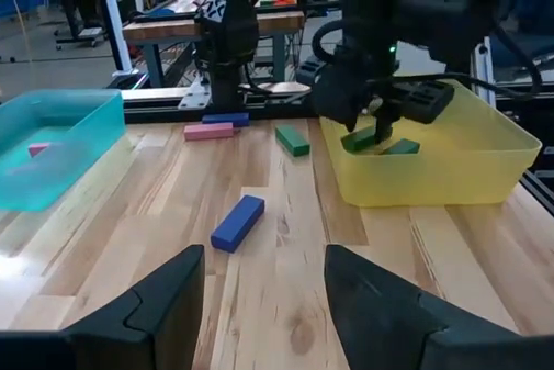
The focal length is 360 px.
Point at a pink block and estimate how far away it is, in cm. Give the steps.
Pixel: (213, 131)
Opposite edges: (184, 133), (233, 129)
Size in the image = √((233 - 184)² + (133 - 129)²) = 49 px
True size ≈ 7.6 cm
Distance = focal length × true size / size in the image = 360 × 7.6 / 49 = 55.8 cm
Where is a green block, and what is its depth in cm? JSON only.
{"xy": [293, 142], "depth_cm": 49.3}
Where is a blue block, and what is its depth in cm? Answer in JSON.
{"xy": [229, 234], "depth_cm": 34.5}
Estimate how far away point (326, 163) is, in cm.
46.7
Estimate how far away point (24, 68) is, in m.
4.28
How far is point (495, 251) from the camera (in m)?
0.32
